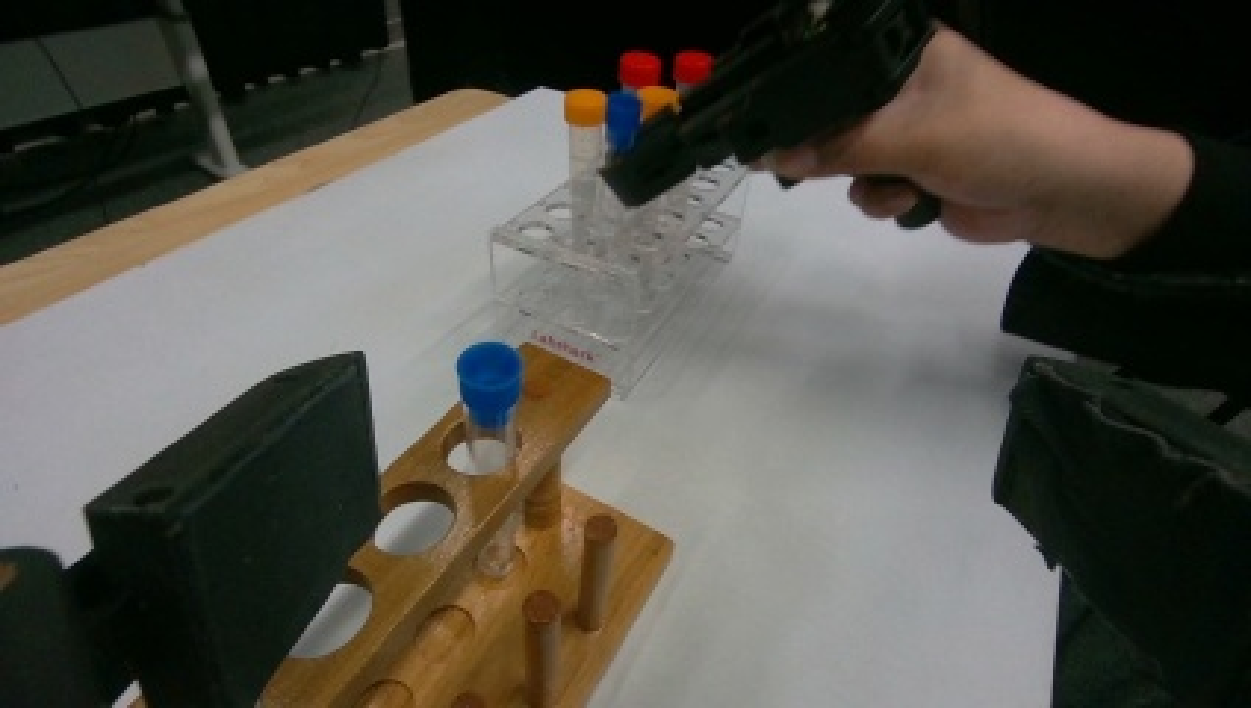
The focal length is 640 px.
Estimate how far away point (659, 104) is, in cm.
31.1
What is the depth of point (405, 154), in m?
0.517
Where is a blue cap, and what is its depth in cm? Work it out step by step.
Location: (488, 364)
Opposite edges: (489, 343), (489, 426)
Size in the image = 426 - 343 = 83 px
Real size: about 2.1 cm
Distance from the camera = focal length * real size / size in the image = 640 * 2.1 / 83 = 16.2 cm
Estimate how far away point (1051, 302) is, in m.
0.316
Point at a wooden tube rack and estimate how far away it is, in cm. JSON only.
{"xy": [435, 650], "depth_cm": 21.1}
